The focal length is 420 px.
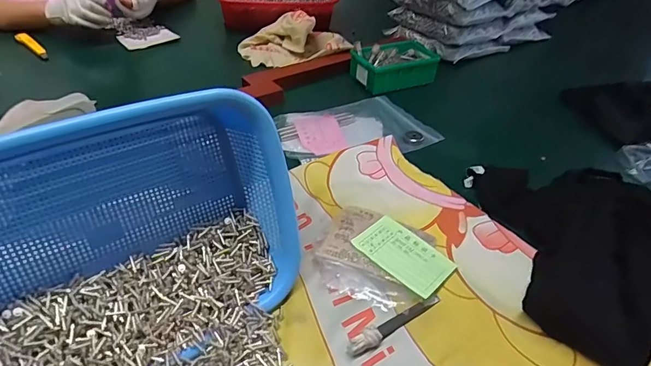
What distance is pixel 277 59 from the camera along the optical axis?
82.5cm

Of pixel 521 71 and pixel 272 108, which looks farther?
pixel 521 71

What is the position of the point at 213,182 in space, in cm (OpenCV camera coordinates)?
(-10.5, 0.0, 39.6)

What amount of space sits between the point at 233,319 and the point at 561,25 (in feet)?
3.067

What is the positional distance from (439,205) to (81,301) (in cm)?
38.9

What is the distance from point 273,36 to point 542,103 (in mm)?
575

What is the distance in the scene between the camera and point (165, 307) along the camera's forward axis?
1.167ft

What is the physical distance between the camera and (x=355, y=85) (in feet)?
2.511

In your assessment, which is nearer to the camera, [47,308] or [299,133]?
[47,308]

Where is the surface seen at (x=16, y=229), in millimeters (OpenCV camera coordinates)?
(-237, 36, 321)

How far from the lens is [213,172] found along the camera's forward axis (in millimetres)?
393

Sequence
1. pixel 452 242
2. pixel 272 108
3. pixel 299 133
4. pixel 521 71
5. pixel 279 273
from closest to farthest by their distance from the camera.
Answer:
pixel 279 273, pixel 452 242, pixel 299 133, pixel 272 108, pixel 521 71

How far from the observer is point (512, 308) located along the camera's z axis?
0.391 metres

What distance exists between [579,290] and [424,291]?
0.135m

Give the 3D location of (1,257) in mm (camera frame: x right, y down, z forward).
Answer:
(-246, 57, 318)

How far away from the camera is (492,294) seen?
15.83 inches

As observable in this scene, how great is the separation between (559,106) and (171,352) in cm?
78.1

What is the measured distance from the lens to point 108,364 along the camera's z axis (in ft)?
1.063

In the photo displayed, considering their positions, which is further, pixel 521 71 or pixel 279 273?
pixel 521 71

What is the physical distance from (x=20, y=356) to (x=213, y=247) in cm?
16.0

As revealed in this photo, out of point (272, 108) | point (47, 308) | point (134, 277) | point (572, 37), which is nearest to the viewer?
point (47, 308)

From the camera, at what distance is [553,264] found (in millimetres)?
388

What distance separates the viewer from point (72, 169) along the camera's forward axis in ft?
1.090
